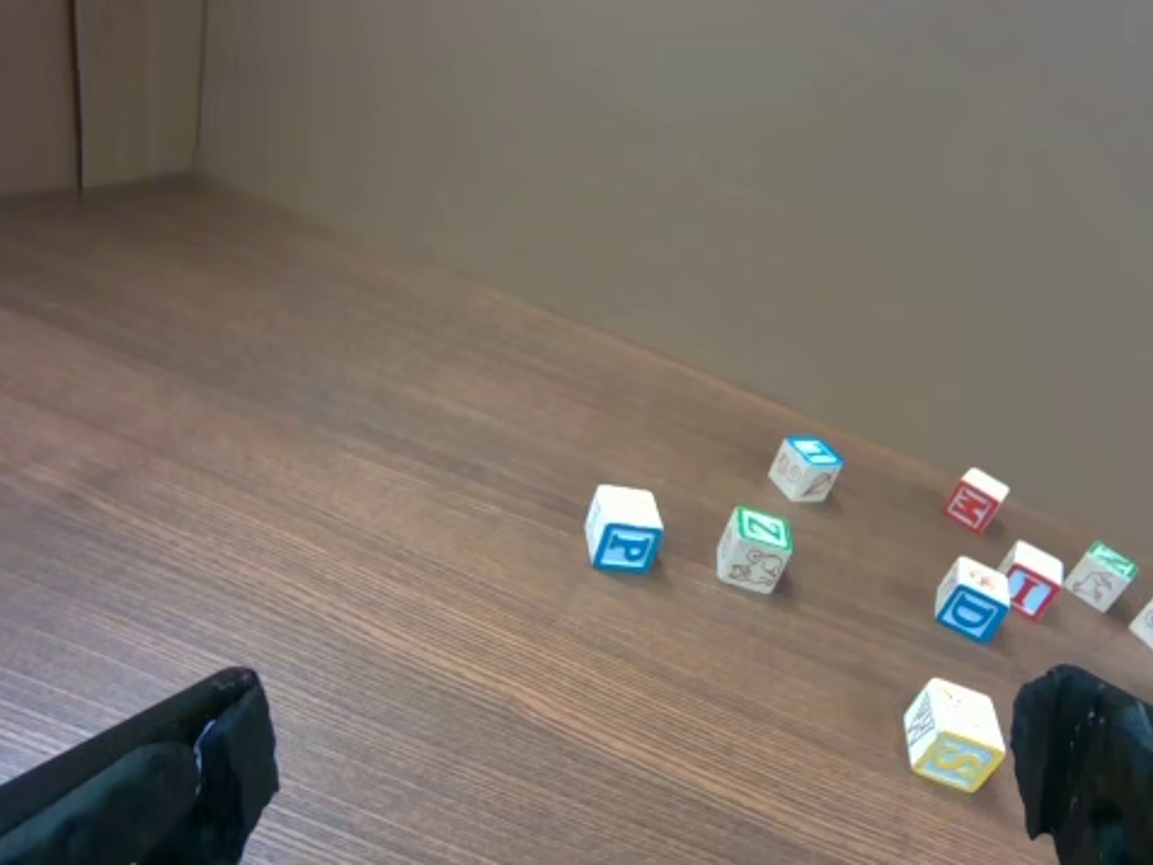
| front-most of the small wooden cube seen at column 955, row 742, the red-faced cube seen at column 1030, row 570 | the small wooden cube |
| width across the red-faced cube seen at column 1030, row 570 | 3.7 cm |
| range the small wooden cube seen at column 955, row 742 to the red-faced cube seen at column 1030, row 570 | 17.6 cm |
